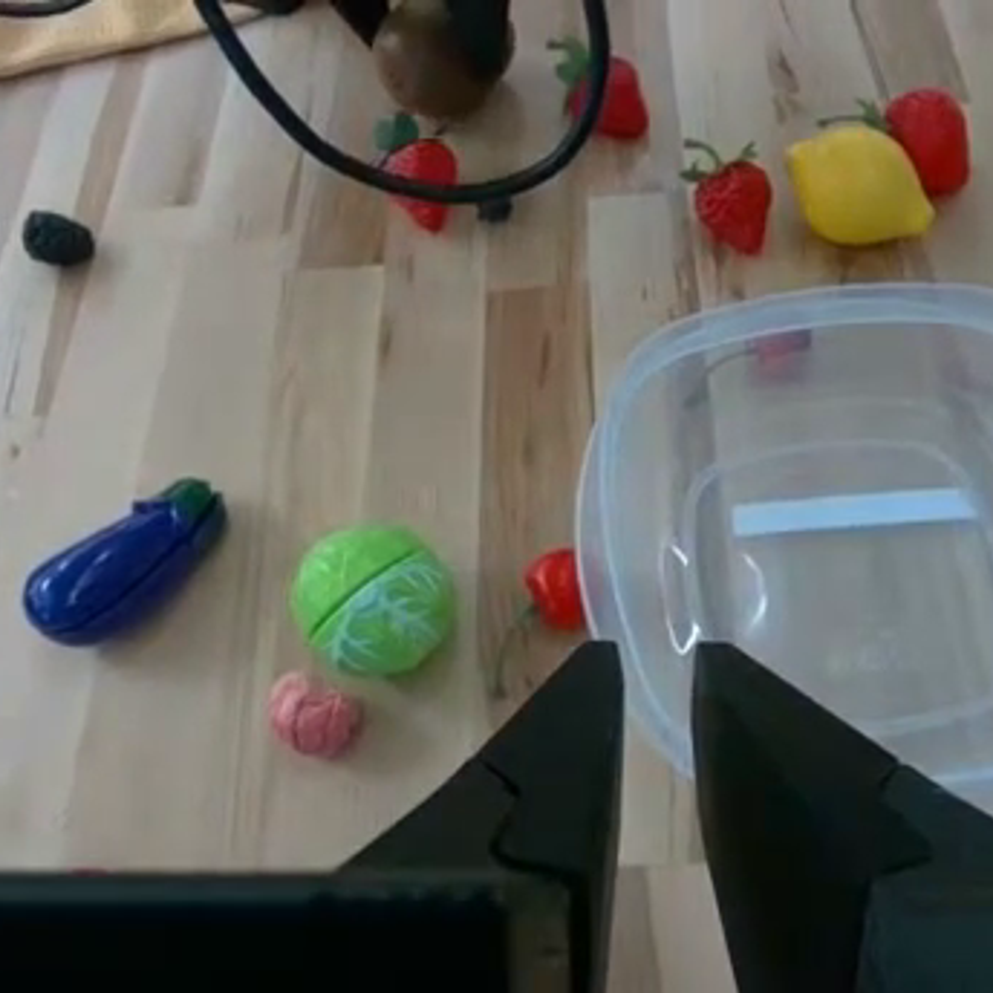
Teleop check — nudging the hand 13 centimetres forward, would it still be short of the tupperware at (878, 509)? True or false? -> True.
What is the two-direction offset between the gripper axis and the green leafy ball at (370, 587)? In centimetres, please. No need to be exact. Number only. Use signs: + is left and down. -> 8, 6
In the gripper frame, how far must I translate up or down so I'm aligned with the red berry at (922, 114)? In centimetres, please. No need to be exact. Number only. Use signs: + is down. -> -8
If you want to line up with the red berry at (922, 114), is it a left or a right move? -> right
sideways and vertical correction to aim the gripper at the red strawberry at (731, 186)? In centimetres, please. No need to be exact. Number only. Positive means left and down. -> -5, -6
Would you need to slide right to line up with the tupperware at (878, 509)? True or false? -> True.
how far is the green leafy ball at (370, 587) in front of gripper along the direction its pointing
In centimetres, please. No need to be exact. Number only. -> 17
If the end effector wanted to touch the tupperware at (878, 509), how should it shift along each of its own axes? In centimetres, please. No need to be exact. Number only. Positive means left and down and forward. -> -9, 5, 22
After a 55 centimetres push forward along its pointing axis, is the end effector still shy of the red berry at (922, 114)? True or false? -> False.
